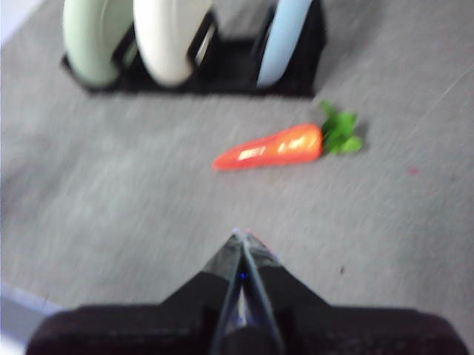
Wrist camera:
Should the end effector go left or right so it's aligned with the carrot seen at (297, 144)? Right for the carrot seen at (297, 144).
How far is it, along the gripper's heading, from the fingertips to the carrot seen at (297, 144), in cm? It's 24.9 cm.
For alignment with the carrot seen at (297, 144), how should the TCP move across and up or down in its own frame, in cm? It's 6.2 cm to the right and 3.0 cm down.
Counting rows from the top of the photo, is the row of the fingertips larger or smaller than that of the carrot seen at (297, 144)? The row number is larger for the fingertips.
